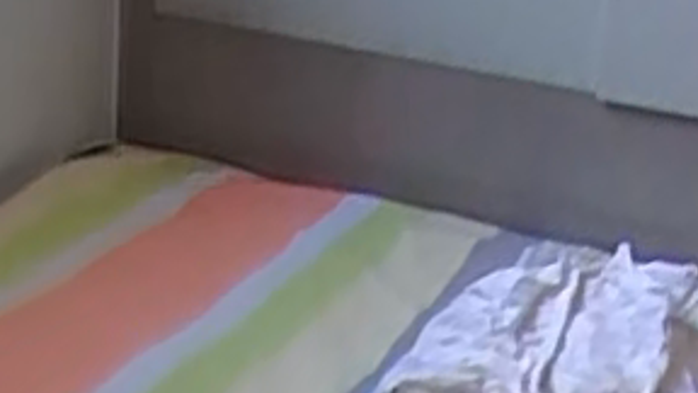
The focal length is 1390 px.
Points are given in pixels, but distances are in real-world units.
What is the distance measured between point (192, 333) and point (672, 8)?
54.3cm

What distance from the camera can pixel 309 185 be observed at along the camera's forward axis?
1.37 meters

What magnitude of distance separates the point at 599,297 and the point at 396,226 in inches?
13.70

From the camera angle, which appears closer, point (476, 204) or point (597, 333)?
point (597, 333)

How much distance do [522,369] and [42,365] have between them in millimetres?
431

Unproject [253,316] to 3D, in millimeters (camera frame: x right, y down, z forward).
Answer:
(-76, 95, 1092)

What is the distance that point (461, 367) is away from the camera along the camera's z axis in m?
0.88

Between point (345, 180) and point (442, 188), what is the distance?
12.9 centimetres

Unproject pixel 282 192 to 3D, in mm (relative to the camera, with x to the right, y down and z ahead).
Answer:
(-65, -3, 1345)

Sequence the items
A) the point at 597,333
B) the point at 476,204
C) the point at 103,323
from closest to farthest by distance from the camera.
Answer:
the point at 597,333 < the point at 103,323 < the point at 476,204

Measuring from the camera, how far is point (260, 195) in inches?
52.88

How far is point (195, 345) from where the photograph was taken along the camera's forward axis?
3.361 feet

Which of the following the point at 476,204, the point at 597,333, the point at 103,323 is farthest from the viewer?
the point at 476,204

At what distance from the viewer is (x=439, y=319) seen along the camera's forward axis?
959mm

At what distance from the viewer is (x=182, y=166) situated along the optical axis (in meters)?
1.35

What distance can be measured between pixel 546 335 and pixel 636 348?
0.06 m

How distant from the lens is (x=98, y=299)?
117.9 centimetres

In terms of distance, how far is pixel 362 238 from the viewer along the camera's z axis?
125.4 cm

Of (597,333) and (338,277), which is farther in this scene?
(338,277)

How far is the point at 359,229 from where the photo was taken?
1272 millimetres

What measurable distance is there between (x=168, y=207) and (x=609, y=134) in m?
0.42

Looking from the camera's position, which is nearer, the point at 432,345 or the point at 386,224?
the point at 432,345

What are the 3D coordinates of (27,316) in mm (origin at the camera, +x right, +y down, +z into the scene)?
(-250, 93, 1074)
